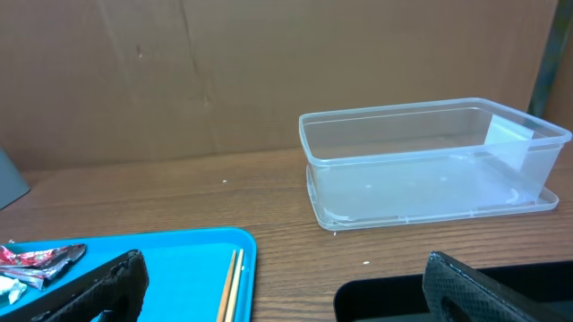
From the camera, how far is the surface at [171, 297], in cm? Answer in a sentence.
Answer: From the viewpoint of this photo, the surface at [171, 297] is 30.7 cm away.
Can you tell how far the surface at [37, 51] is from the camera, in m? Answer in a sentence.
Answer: Relative to the camera, the surface at [37, 51] sits at a depth of 0.537 m.
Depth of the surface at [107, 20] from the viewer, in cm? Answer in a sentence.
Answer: Relative to the camera, the surface at [107, 20] sits at a depth of 51.0 cm.
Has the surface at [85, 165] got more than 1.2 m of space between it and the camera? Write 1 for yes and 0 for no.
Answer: 0
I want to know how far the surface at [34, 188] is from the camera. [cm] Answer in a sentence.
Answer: Measured from the camera, the surface at [34, 188] is 58.6 cm away.
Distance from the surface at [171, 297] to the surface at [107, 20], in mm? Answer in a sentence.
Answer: In the real scene, the surface at [107, 20] and the surface at [171, 297] are separated by 483 mm, point to point.
